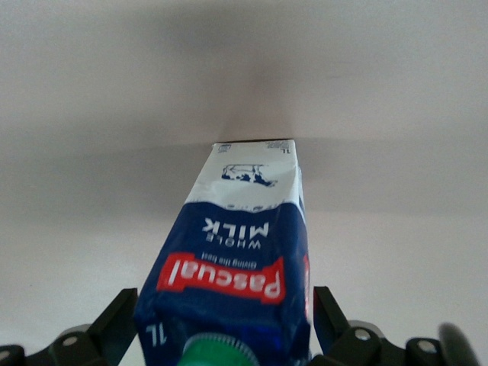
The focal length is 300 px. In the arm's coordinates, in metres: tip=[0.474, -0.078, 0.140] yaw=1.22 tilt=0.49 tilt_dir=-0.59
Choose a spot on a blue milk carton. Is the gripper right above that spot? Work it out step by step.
Blue milk carton: at (224, 293)
Where the gripper would land: (251, 164)
Error right in the image ≈ 0.004 m
Error up in the image ≈ 0.035 m, after correcting for the viewing angle (in raw pixels, the point is below the landing spot)
Image right, in the arm's axes = (cos(yaw), sin(yaw)) = (cos(1.22), sin(1.22)) = (0.344, 0.939)
Image up, in the arm's axes = (-sin(yaw), cos(yaw)) = (-0.939, 0.344)
Move = error right * image right + error up * image up = 0.004 * (0.344, 0.939) + 0.035 * (-0.939, 0.344) = (-0.031, 0.016) m
Target = tip + move = (0.474, -0.078) + (-0.031, 0.016) = (0.443, -0.062) m
Distance to move = sqrt((-0.031)^2 + 0.016^2) = 0.035 m
Lined up (within 0.02 m)? 0.035 >= 0.02, so no
